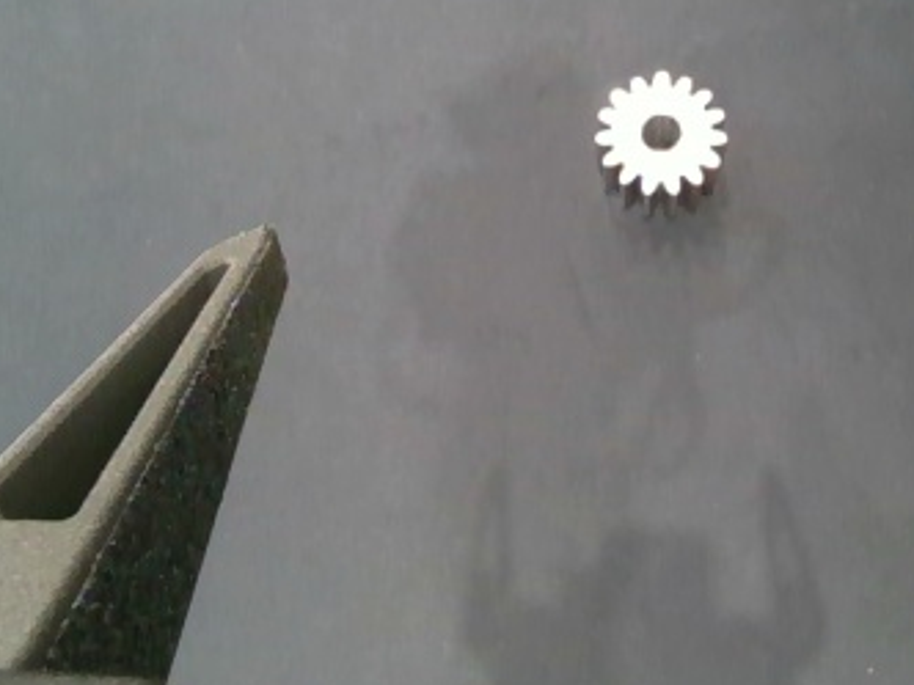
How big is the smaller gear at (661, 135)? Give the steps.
Real size ~ 5.0 cm
Opposite edges: (647, 201), (674, 80)
Size in pixels = sqrt((674 - 647)**2 + (201 - 80)**2) = 124 px
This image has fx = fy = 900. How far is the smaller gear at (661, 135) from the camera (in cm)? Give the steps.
Depth = focal length * real size / size in pixels = 900 * 5.0 / 124 = 36.3 cm
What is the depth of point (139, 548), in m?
0.080
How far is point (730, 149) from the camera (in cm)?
37.8
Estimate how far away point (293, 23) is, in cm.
40.6
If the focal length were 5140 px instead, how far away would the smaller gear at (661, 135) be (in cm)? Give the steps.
Depth = focal length * real size / size in pixels = 5140 * 5.0 / 124 = 207.3 cm
